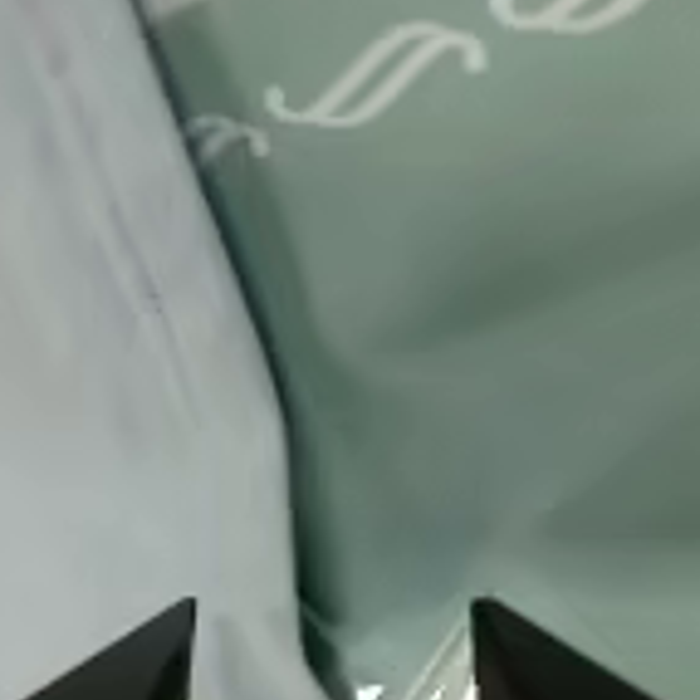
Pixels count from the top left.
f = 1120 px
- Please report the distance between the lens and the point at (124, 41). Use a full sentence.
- In camera coordinates, the point at (124, 41) has a depth of 0.180 meters.
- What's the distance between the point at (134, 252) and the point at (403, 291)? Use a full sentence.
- From the point at (134, 252) to the point at (403, 291) it is 0.051 meters.
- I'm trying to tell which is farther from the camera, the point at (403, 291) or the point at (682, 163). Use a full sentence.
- From the camera's viewpoint, the farther of the point at (403, 291) and the point at (682, 163) is the point at (403, 291).
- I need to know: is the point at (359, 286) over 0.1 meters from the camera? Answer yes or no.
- yes
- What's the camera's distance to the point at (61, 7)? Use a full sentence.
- The estimated depth of the point at (61, 7) from the camera is 0.183 meters.
